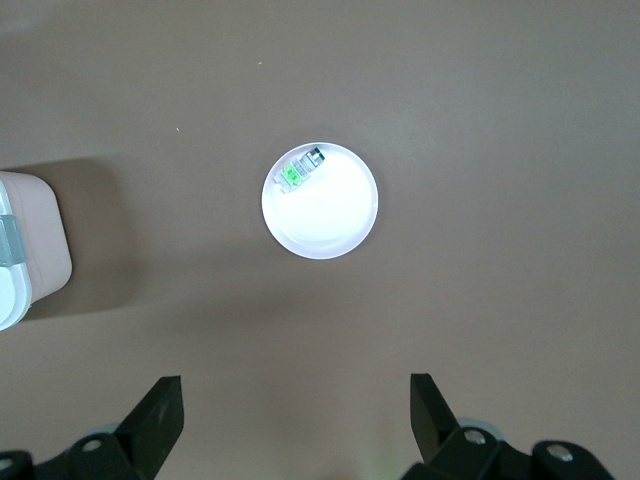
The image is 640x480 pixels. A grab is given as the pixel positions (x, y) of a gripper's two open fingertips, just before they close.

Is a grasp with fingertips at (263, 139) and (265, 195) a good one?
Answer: No

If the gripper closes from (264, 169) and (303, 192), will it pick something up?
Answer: Yes

